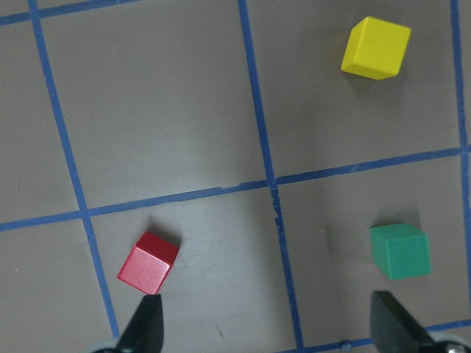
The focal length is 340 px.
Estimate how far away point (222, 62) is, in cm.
38.1
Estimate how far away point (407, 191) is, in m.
0.415
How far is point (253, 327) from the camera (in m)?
0.445
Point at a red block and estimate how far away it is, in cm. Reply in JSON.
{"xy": [148, 265], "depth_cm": 38.9}
